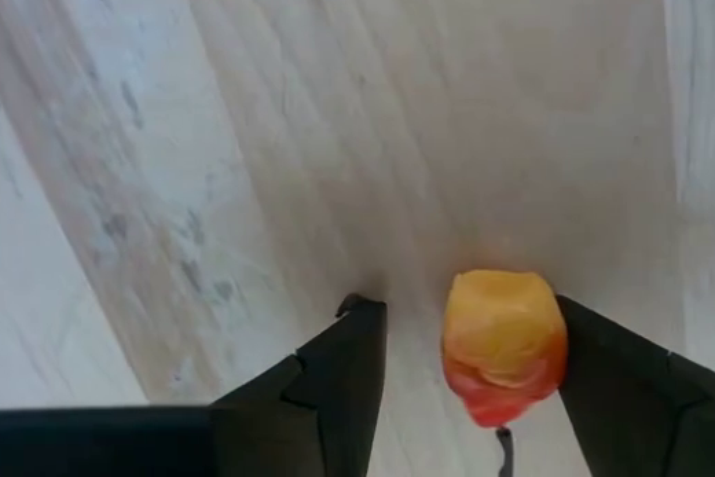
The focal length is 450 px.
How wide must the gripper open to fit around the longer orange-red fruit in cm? 2.5 cm
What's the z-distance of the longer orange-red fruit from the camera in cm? 8.5 cm
